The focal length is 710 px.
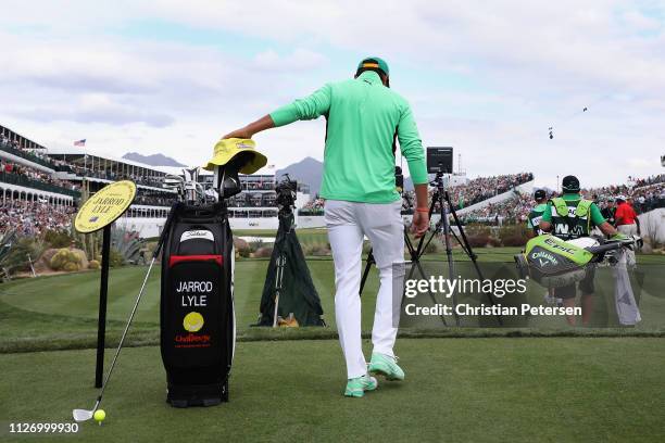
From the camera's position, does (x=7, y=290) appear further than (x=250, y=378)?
Yes

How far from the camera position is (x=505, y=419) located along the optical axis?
3.40m

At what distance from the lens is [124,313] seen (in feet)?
32.4

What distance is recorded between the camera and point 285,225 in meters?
8.05

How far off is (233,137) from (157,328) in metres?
3.94

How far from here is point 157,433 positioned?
3.25 meters

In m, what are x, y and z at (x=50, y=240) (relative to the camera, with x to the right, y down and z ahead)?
(-9.00, 0.61, 22.64)

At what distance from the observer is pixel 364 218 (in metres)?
4.32

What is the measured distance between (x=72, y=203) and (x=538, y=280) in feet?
225

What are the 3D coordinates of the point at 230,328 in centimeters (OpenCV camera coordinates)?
(-59, 62, 410)

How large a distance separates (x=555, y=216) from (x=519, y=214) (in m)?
45.7

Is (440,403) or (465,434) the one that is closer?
(465,434)

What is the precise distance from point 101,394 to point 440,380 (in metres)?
1.96

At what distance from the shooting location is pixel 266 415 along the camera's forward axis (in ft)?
11.5

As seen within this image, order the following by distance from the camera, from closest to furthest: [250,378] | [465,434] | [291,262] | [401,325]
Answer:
[465,434]
[250,378]
[401,325]
[291,262]

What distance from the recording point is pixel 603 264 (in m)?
9.57

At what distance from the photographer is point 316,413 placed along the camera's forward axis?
354 cm

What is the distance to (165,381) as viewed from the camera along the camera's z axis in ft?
14.7

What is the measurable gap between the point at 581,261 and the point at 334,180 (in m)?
4.49

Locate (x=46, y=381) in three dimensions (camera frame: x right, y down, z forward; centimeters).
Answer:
(-177, 99, 438)

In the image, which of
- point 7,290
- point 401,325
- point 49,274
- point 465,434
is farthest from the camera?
point 49,274

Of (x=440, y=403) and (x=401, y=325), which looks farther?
(x=401, y=325)

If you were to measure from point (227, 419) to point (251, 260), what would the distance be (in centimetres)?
1834
